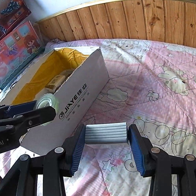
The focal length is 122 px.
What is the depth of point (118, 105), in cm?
32.2
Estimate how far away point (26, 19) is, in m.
0.652
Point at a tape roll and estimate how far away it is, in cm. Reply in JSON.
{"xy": [47, 102], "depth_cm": 16.0}
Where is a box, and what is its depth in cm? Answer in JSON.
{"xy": [85, 80], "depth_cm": 28.9}
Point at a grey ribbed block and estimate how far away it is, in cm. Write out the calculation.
Location: (106, 132)
Endpoints: (106, 123), (106, 144)
Size in pixels = 144 − 123 = 21 px
Real size ≈ 2.1 cm
Distance = focal length × real size ÷ size in pixels = 122 × 2.1 ÷ 21 = 12.2 cm
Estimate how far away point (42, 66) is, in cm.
39.9
